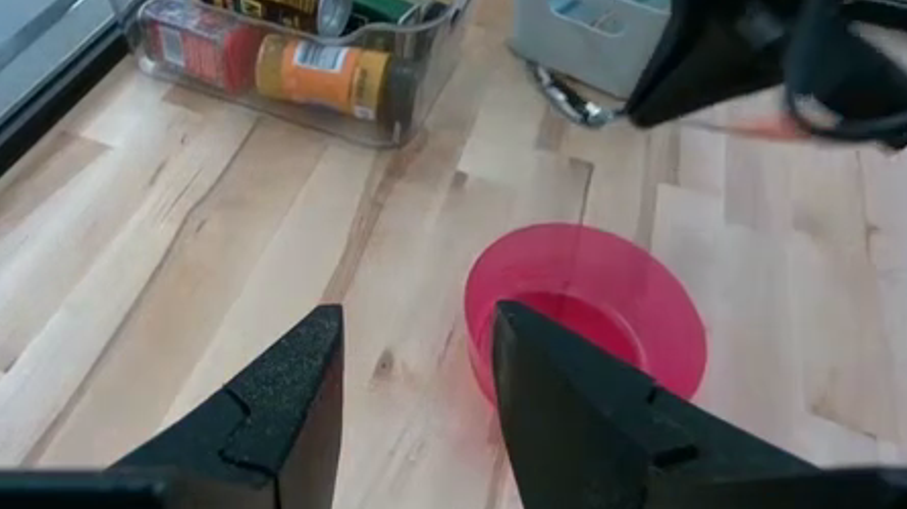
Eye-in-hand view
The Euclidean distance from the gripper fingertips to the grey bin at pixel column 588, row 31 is 421 mm.
